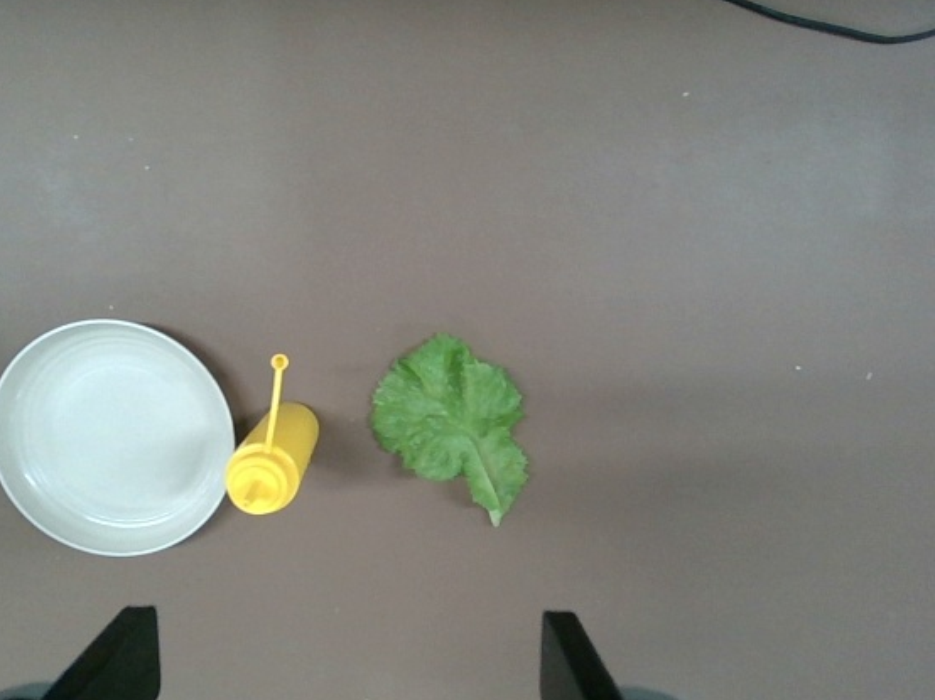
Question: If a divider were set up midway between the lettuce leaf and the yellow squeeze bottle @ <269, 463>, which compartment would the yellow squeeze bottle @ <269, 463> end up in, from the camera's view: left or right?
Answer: Left

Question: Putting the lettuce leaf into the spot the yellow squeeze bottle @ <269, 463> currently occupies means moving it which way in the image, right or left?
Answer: Left

